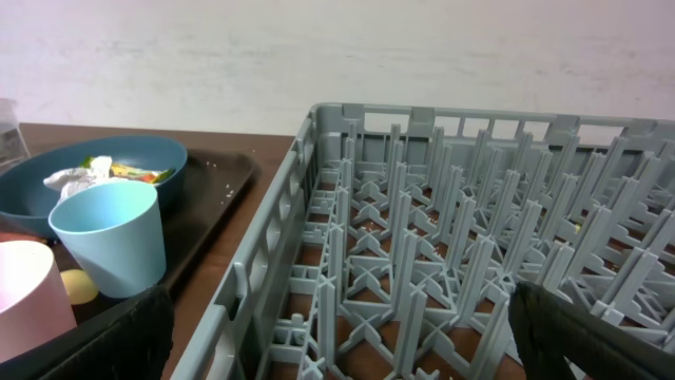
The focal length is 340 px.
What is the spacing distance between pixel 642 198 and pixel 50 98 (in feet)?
3.126

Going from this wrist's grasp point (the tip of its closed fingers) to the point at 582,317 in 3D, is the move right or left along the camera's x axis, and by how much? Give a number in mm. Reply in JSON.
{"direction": "right", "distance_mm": 51}

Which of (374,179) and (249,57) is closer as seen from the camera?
(374,179)

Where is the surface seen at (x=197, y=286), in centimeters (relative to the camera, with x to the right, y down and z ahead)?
(-12.7, 9.1, 31.7)

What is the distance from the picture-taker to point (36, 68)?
60.3 centimetres

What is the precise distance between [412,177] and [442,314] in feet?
0.745

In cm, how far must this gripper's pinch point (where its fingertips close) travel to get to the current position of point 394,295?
19.4

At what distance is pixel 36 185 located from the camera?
0.414m

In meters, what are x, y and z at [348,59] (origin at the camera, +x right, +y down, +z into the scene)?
(0.023, -0.206, 0.548)

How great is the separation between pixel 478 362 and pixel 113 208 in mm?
322

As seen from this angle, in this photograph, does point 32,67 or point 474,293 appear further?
point 32,67

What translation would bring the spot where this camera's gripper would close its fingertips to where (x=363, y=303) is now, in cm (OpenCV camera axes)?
(2.4, 6.1, 19.0)

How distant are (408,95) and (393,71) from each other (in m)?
0.047

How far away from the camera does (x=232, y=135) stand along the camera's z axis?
0.620 metres

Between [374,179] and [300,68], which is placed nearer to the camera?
[374,179]

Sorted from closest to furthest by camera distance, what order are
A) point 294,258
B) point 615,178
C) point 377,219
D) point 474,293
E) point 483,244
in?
point 483,244
point 474,293
point 294,258
point 377,219
point 615,178

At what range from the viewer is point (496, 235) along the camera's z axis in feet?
1.186

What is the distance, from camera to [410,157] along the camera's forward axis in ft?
1.641

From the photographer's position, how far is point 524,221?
289 millimetres

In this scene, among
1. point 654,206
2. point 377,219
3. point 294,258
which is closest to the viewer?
point 294,258

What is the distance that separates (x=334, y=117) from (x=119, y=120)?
0.437 meters

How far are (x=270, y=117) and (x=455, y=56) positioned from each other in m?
0.322

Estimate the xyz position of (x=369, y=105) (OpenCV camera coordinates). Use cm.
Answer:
(4.8, -11.4, 47.0)

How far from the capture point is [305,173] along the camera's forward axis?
1.273ft

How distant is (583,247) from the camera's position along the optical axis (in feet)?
0.967

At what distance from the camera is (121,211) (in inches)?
12.13

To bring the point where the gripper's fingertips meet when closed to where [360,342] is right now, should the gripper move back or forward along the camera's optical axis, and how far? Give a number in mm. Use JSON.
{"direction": "forward", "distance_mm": 169}
